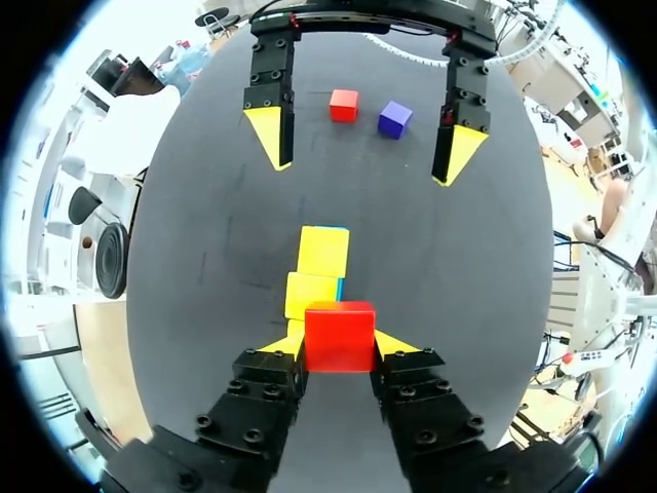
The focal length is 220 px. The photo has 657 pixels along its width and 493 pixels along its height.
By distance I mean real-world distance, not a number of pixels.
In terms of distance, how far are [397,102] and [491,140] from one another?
153 mm

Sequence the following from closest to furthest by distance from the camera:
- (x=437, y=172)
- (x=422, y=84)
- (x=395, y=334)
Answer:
(x=437, y=172) → (x=395, y=334) → (x=422, y=84)

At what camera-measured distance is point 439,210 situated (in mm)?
226

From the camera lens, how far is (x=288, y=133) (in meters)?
0.108

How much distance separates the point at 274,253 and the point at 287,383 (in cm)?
17.6

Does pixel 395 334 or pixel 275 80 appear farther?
pixel 395 334

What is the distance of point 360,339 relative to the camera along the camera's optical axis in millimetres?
95

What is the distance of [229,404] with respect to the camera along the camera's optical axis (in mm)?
51

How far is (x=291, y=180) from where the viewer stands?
0.770 feet

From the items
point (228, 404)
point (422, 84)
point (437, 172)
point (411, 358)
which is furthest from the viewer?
point (422, 84)

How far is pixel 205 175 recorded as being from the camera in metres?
0.240

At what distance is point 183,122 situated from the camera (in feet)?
0.830

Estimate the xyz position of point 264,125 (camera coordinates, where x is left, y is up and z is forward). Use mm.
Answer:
(40, 67, 97)

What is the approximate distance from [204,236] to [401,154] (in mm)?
261

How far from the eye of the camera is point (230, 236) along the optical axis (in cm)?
23.1

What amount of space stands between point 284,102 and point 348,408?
0.964ft

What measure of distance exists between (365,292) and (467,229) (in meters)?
0.142

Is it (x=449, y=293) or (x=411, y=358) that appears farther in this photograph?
(x=449, y=293)

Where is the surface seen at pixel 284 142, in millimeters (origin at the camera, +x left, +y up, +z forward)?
(29, 60, 106)

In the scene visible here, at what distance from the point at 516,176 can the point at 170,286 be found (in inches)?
20.54

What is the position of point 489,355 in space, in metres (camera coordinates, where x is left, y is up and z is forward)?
(-0.196, -0.136, 0.206)

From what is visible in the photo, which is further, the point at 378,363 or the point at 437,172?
the point at 437,172

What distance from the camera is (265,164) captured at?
0.780 feet
